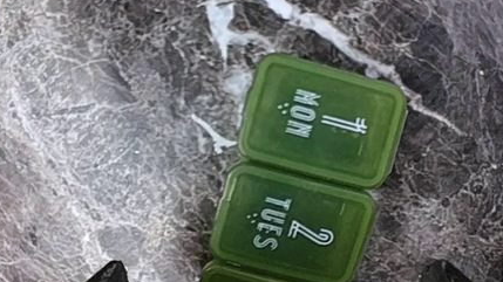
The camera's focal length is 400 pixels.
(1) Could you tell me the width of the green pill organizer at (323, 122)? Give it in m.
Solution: 0.028 m.
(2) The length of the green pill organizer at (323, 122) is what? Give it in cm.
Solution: 4.0 cm.
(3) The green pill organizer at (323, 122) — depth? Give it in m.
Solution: 0.100 m.
